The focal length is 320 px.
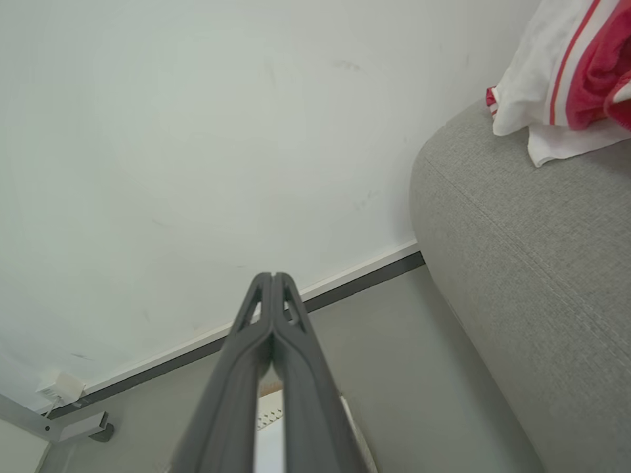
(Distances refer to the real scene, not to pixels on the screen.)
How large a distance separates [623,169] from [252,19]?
0.45 m

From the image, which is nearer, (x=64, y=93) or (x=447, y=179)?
(x=447, y=179)

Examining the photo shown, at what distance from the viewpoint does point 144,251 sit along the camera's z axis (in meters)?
0.63

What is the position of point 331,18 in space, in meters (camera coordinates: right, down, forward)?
(0.020, -0.303, 0.469)

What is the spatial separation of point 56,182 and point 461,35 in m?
0.70

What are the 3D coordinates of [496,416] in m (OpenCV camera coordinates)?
(0.255, 0.254, 0.457)

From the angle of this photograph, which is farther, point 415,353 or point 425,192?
point 415,353

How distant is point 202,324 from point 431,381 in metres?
0.53

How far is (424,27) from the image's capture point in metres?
0.49

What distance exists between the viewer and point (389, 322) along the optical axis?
0.66 m

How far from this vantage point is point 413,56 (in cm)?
51.0

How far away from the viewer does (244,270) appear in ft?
2.24

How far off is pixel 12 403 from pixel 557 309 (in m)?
1.06

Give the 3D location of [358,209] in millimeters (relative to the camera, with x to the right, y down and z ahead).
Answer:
(79, -51, 639)

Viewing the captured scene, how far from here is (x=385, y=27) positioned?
485 mm

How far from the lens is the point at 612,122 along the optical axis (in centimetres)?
25.3

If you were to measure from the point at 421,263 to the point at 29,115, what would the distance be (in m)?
0.78

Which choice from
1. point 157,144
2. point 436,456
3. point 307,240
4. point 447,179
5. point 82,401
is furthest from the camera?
point 82,401

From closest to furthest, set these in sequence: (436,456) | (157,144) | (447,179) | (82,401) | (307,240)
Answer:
(447,179) → (436,456) → (157,144) → (307,240) → (82,401)

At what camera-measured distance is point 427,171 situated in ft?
1.34

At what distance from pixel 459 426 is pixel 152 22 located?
72.3cm

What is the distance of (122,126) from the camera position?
0.50m

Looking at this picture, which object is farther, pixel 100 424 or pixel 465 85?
pixel 100 424
